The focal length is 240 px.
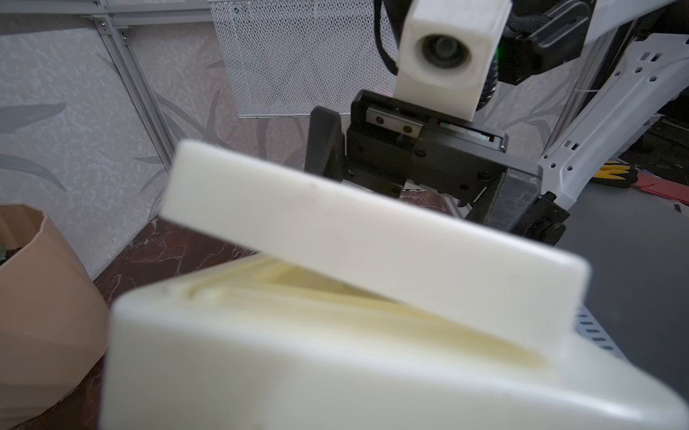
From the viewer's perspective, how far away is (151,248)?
0.503 m

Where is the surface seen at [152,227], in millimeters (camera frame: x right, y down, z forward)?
(-437, 29, 553)

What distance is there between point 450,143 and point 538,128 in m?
0.672

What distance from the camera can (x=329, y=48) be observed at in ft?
1.732

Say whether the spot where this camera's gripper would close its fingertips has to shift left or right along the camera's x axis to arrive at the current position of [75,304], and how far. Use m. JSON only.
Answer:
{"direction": "left", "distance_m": 0.329}

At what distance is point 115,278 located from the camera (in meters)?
0.445

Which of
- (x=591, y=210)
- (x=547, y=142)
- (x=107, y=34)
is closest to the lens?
(x=107, y=34)

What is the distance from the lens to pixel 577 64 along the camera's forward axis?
54.3cm

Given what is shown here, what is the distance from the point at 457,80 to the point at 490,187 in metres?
0.068

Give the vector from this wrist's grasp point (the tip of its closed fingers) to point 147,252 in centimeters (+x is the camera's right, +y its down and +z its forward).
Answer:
(-40.0, 2.5, 39.9)

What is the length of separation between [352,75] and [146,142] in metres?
0.536

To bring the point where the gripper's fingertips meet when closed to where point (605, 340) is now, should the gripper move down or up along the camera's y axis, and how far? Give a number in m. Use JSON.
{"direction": "down", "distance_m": 0.117}

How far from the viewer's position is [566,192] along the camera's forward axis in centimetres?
32.2

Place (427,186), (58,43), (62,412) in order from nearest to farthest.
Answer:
1. (427,186)
2. (62,412)
3. (58,43)

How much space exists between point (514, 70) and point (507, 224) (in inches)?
5.47

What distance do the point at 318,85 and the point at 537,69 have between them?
46.8 cm

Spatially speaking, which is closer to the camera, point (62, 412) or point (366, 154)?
point (366, 154)

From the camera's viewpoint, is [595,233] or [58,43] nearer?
[58,43]

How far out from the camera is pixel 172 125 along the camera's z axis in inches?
24.92

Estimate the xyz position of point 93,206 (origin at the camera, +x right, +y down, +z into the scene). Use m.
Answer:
(-0.502, -0.013, 0.485)

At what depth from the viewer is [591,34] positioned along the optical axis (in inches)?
7.88

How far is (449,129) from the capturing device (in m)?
0.149

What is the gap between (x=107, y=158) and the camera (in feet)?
1.688

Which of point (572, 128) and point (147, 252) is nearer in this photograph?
point (572, 128)

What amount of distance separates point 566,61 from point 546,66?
0.020 m

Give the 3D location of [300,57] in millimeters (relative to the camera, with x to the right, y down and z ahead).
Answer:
(-94, -326, 538)

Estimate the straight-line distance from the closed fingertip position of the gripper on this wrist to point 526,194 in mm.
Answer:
121
